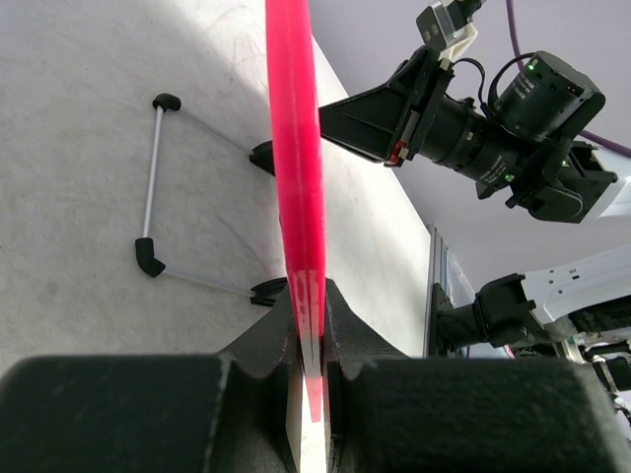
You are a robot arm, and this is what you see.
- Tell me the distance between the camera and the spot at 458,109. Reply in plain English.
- From the lens, the spot at 458,109 is about 345 millimeters away.
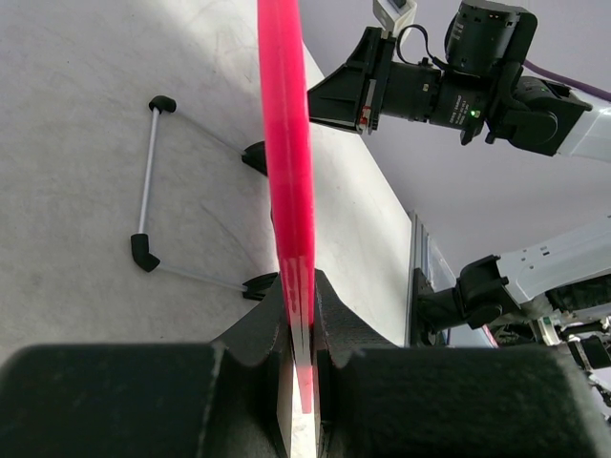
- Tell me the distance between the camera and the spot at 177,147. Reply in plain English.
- From the lens, the spot at 177,147 is about 313 millimeters away.
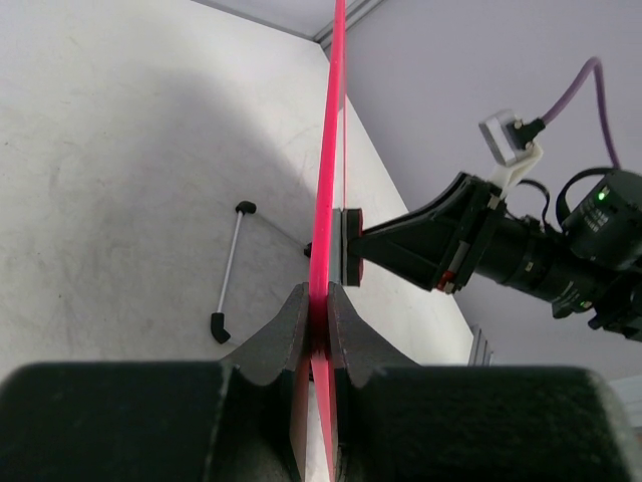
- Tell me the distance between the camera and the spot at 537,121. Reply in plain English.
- From the lens, the spot at 537,121 is about 295 millimeters away.
